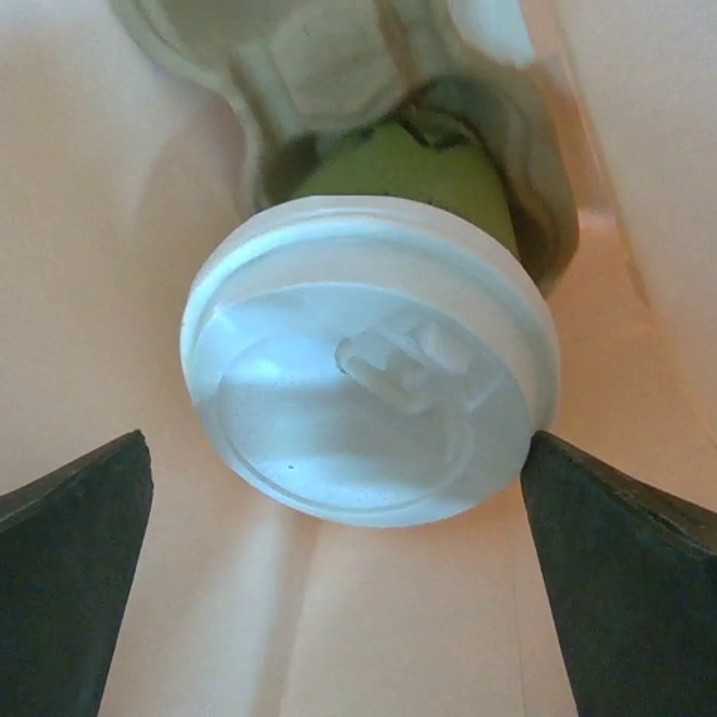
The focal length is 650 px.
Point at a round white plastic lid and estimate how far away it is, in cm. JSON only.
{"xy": [372, 357], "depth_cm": 13.7}
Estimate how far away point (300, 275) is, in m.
0.13
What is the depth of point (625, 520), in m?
0.10
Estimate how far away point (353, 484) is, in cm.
15.4
